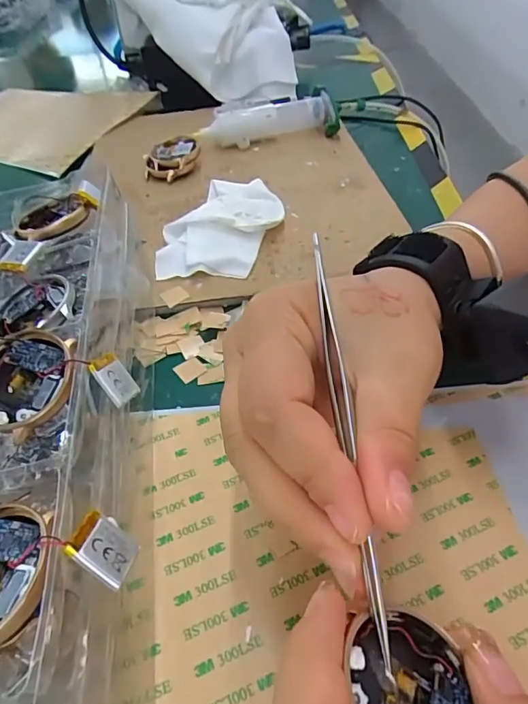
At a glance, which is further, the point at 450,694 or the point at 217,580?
the point at 217,580

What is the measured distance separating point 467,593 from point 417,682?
68mm

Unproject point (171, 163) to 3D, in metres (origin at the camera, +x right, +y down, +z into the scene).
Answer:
(-0.080, -0.162, 0.410)

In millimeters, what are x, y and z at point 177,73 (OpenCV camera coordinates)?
(-97, -314, 538)

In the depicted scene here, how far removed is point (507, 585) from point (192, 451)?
14.7 centimetres

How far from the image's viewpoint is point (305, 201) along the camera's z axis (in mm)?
379

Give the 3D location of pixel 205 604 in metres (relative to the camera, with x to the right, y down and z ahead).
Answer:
(-0.023, 0.100, 0.189)

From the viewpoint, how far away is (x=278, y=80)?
52.4 cm

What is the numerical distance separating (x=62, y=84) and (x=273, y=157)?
202.7 centimetres

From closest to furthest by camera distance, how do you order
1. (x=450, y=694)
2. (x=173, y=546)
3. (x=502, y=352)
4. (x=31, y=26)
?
(x=450, y=694) → (x=502, y=352) → (x=173, y=546) → (x=31, y=26)

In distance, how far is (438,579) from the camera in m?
0.190

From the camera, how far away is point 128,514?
215mm

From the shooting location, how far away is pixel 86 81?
199.8cm

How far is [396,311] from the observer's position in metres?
0.167

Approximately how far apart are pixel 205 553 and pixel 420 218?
27.5cm

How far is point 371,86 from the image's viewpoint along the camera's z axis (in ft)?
2.294

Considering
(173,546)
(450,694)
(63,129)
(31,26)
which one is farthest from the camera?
(31,26)

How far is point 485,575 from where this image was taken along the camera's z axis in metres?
0.190

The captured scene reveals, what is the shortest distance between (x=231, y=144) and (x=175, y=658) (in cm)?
41.3

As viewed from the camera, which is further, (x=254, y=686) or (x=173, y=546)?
(x=173, y=546)

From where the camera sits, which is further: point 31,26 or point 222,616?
point 31,26

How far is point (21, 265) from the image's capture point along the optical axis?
249mm

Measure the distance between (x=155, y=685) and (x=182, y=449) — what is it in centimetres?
9.8
